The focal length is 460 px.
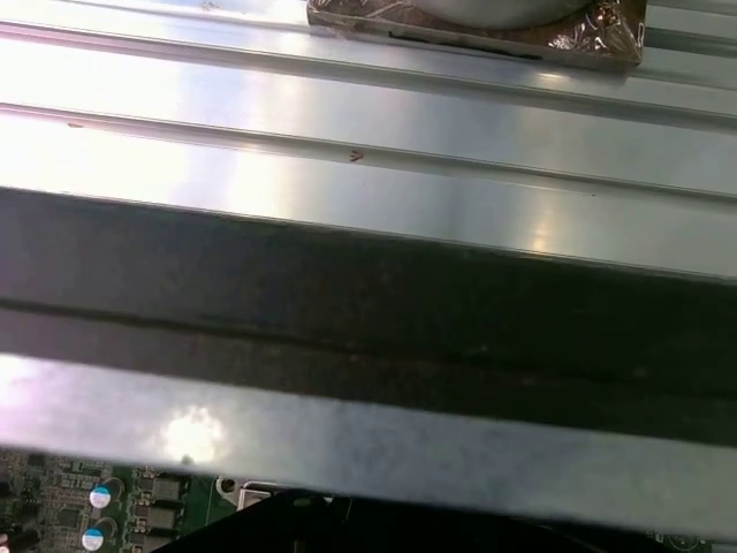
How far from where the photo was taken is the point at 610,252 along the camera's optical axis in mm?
216

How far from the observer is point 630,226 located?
0.714 feet

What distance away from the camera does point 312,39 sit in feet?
0.72

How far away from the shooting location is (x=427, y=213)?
0.713 feet

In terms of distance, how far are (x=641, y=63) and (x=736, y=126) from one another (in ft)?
0.18

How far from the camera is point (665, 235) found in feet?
0.71

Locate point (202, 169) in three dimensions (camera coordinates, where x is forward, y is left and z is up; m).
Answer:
(0.216, 0.078, 0.053)

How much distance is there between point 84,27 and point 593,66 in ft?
0.81

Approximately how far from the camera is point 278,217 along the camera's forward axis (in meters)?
0.22

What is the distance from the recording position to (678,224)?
21.8 cm

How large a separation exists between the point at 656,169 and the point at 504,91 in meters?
0.08

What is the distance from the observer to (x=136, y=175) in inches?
8.44

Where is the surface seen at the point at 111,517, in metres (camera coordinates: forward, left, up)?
(0.173, 0.097, -0.090)

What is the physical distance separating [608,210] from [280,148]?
161mm

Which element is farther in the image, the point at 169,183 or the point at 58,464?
the point at 169,183

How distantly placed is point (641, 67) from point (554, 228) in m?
0.09

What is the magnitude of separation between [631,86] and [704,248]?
8.6 cm

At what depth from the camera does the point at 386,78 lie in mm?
222

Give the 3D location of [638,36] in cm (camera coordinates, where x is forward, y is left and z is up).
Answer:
(21.5, -13.0, 11.7)

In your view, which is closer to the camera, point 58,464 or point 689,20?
point 58,464
